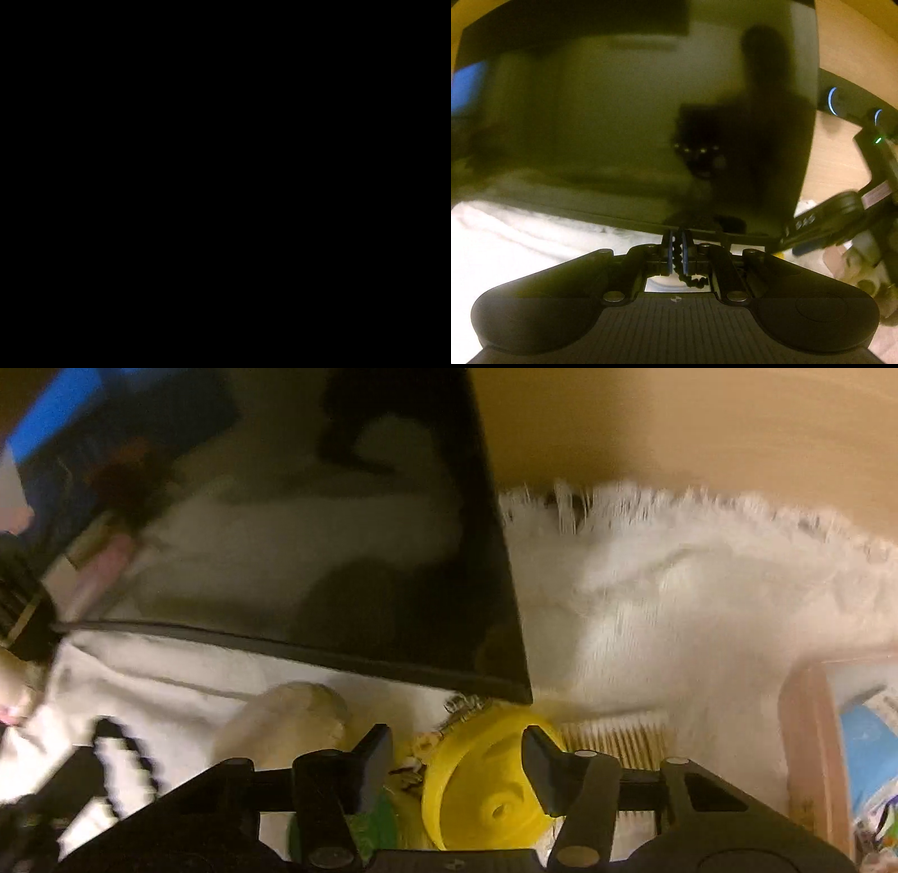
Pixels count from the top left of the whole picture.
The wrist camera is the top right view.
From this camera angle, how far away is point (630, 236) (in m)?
0.33

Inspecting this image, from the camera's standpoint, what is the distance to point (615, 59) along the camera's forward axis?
0.686 feet

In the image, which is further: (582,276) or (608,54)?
(608,54)

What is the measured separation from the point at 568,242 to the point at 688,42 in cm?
33.5

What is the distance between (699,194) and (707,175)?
0.092 ft

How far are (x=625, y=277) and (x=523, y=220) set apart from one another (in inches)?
13.95

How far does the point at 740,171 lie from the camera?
0.26 metres

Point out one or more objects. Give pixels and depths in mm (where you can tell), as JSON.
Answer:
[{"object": "thin black twisted cord", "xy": [693, 280]}, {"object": "dark TV screen", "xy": [618, 112], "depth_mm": 236}]

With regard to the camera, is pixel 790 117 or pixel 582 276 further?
pixel 790 117

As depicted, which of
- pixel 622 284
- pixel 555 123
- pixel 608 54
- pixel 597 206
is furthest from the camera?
pixel 597 206

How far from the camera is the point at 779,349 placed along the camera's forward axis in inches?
1.46

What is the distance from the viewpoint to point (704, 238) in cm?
29.9

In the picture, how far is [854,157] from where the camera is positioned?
1.171 ft

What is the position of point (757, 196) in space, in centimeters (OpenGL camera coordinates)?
(10.8, -1.5, -26.9)

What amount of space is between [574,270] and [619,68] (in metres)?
0.22

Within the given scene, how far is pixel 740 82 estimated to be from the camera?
21.5 cm

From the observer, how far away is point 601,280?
2.78 inches

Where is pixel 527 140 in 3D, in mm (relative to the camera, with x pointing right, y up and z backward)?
(-224, 67, -253)
